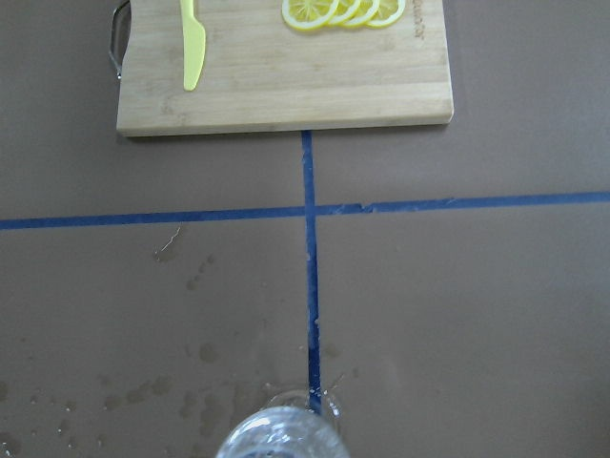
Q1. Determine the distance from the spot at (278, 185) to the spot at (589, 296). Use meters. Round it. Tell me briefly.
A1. Going straight from the spot at (278, 185) to the spot at (589, 296) covers 0.30 meters.

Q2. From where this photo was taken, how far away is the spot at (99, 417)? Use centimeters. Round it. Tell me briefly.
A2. The depth of the spot at (99, 417) is 39 centimeters.

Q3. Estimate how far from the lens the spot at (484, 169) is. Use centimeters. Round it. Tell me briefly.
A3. The estimated depth of the spot at (484, 169) from the camera is 42 centimeters.

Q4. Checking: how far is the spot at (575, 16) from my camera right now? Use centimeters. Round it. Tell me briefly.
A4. From the viewpoint of this photo, the spot at (575, 16) is 46 centimeters away.

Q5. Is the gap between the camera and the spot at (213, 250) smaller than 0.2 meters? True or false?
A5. false

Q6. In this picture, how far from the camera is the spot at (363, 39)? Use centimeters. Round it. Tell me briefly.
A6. The estimated depth of the spot at (363, 39) from the camera is 44 centimeters.

